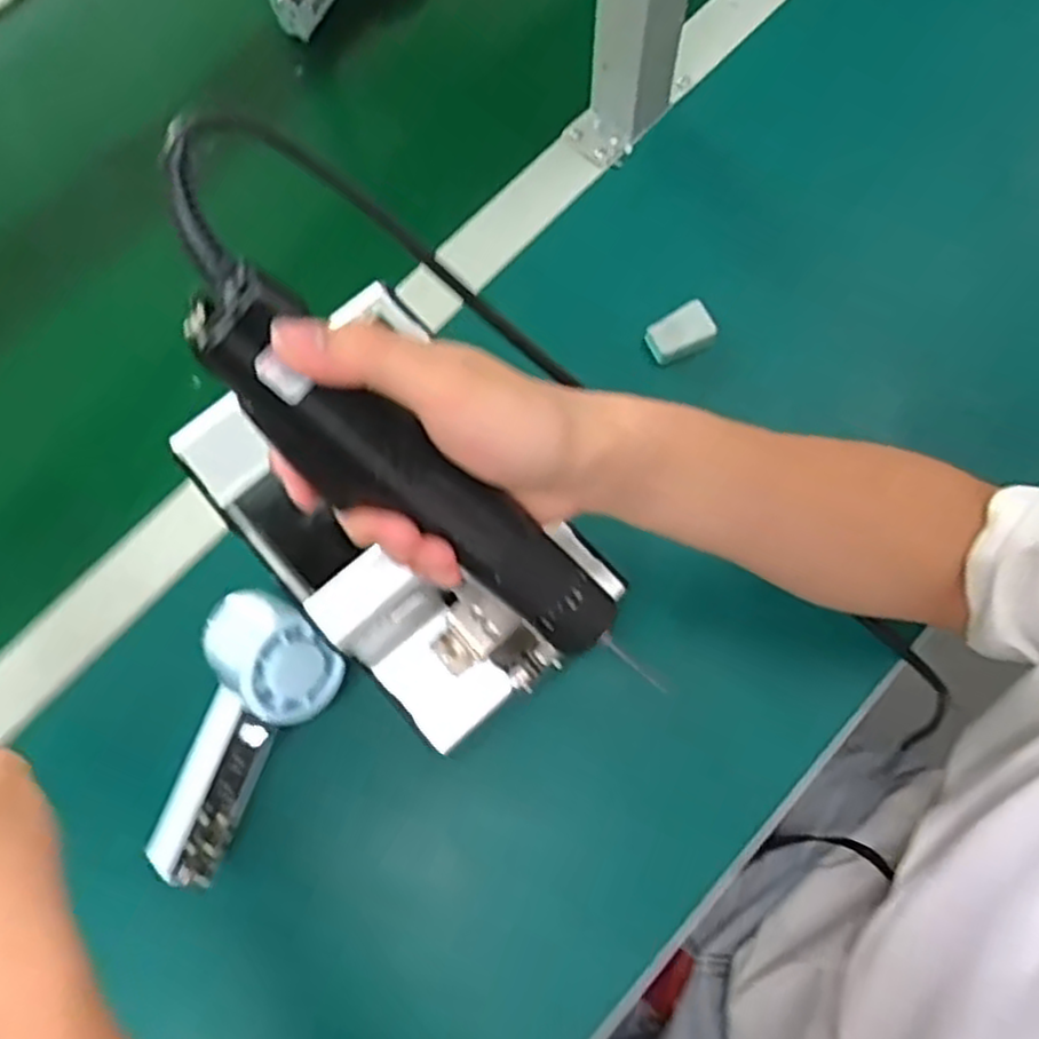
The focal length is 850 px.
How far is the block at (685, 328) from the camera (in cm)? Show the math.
Edge pixels: (649, 353), (711, 315)
True span ≈ 4.6 cm
Span in the image = sqrt((711 - 649)^2 + (353 - 315)^2) = 73 px
Distance = focal length * true span / span in the image = 850 * 4.6 / 73 = 53.6 cm
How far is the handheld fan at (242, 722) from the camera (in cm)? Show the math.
Edge pixels: (304, 615), (144, 853)
True span ≈ 15.1 cm
Span in the image = sqrt((304 - 144)^2 + (853 - 615)^2) = 287 px
Distance = focal length * true span / span in the image = 850 * 15.1 / 287 = 44.7 cm
